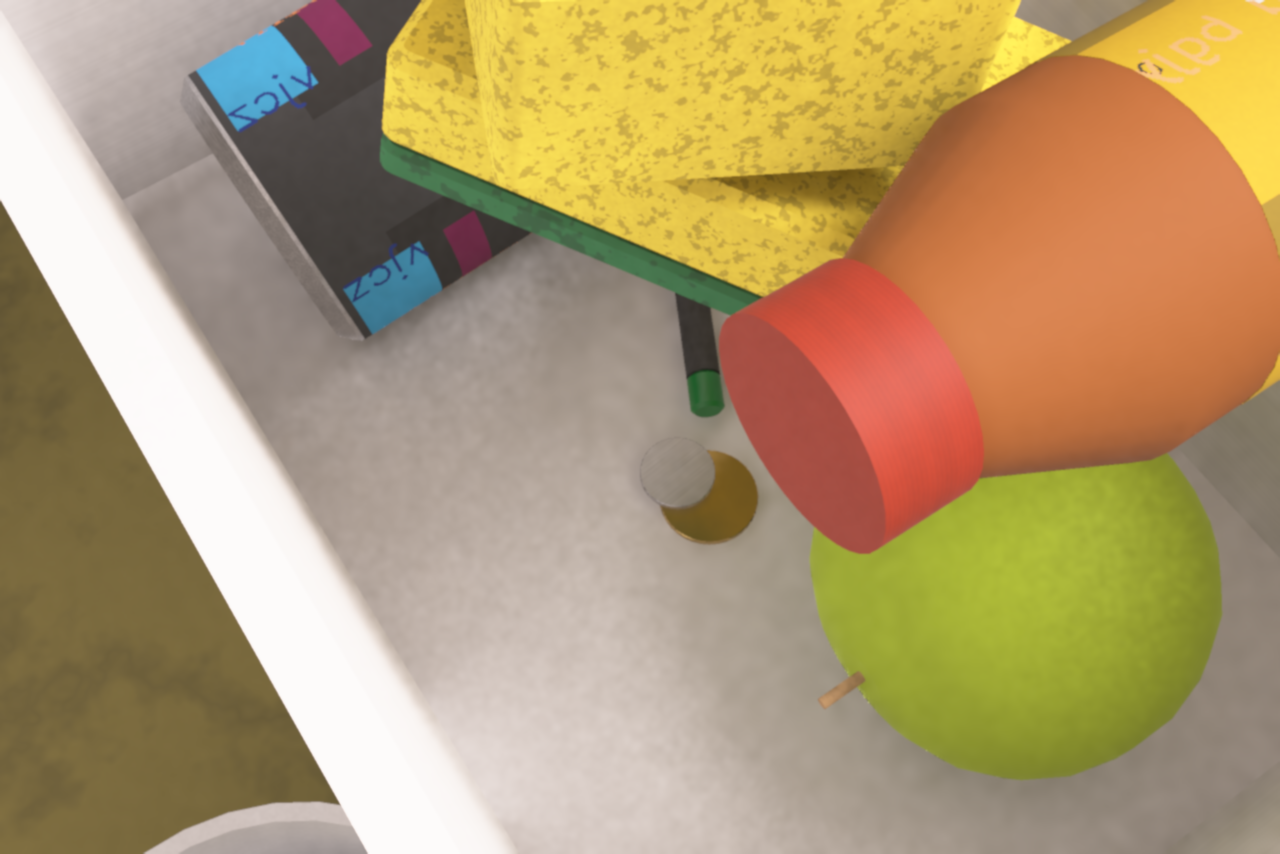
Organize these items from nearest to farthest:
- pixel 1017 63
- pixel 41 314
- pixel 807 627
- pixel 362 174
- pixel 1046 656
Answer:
pixel 1017 63, pixel 1046 656, pixel 362 174, pixel 807 627, pixel 41 314

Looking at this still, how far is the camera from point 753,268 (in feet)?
0.611

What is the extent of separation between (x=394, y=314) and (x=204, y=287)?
0.069 metres

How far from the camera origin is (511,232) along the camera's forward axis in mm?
320

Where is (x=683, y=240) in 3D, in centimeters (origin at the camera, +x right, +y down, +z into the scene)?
(0.6, -2.6, 18.6)

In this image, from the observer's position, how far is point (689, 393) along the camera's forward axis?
335 mm

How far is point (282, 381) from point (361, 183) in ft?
0.246

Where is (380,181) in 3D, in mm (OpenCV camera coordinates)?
(-57, -54, 291)

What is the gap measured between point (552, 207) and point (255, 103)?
0.128 meters

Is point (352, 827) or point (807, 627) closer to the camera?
point (352, 827)

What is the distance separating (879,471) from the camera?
13.1cm

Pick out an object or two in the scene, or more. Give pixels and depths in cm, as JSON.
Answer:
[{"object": "coin", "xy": [677, 473], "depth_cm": 32.8}]

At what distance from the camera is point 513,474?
1.090 ft

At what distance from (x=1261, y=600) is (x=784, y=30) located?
0.231 meters

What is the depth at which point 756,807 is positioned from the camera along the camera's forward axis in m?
0.298

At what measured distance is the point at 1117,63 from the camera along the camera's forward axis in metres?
0.141

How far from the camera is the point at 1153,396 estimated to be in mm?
137

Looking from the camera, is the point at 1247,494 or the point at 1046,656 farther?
the point at 1247,494
